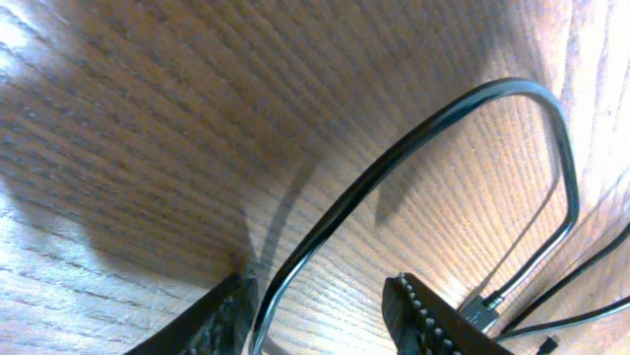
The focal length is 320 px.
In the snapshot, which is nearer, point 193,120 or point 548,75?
point 193,120

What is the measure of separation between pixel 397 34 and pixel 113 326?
10.2 cm

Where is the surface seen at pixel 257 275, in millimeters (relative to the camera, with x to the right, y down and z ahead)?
(-18, 29, 96)

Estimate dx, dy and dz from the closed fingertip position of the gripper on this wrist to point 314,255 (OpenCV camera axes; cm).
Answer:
(0.0, -0.9, 0.7)

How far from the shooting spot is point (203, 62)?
59 millimetres

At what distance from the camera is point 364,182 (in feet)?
0.305

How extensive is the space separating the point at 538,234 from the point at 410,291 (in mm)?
144

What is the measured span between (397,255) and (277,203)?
6.3cm

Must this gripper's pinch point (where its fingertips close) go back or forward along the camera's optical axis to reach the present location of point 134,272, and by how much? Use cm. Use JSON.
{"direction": "back", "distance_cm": 1.9}

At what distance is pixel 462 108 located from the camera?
0.310 feet

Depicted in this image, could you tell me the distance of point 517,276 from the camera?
20.1cm

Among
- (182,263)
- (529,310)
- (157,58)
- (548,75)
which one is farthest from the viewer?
(529,310)

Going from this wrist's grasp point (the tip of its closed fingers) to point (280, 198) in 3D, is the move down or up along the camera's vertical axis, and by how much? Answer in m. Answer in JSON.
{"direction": "up", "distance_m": 0.028}

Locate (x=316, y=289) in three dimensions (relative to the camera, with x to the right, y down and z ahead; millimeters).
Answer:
(0, 39, 113)

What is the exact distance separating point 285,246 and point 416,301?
0.128 ft

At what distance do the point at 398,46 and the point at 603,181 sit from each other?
184 millimetres

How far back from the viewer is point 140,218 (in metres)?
0.070

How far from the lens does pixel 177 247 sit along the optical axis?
0.078 meters

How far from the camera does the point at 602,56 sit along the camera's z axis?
11.5 centimetres

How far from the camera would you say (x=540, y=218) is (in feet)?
0.555

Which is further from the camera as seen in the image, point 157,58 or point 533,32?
point 533,32

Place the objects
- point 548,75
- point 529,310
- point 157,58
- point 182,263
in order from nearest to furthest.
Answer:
1. point 157,58
2. point 182,263
3. point 548,75
4. point 529,310

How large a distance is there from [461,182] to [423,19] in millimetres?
65

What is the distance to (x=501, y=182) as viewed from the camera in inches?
5.15

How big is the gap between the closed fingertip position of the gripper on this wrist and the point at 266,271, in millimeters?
15

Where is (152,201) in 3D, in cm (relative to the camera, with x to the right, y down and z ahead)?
(-3.6, 0.5, 6.9)
